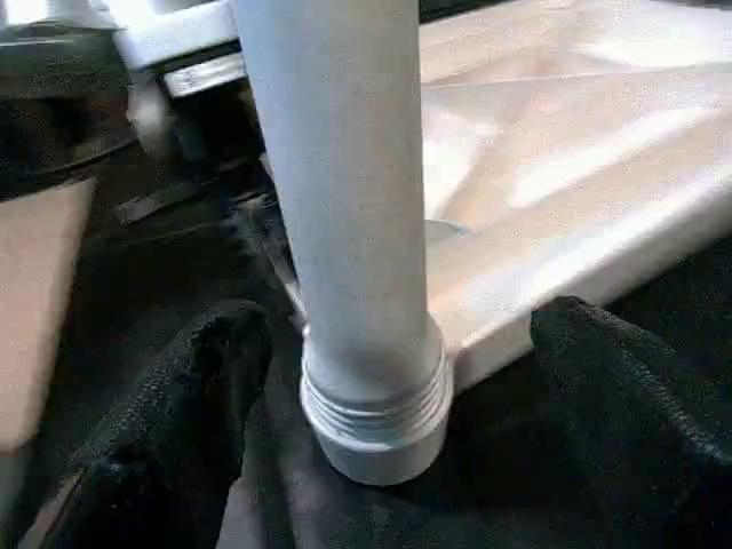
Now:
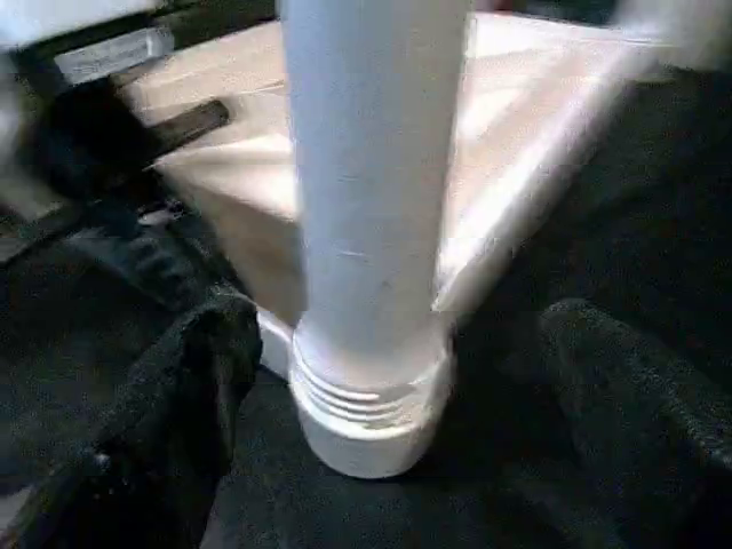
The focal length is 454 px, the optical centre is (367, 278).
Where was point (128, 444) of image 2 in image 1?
on the gripper
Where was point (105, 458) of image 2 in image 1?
on the gripper
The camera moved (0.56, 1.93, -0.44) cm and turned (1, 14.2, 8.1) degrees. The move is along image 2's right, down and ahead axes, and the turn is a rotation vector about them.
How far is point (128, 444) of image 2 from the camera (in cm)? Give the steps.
Same point in image 1: it moves with the camera, so can't triangulate
Estimated depth ≈ 5.6 cm
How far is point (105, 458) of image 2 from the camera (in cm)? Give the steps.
Same point in image 1: it moves with the camera, so can't triangulate
Estimated depth ≈ 5.4 cm
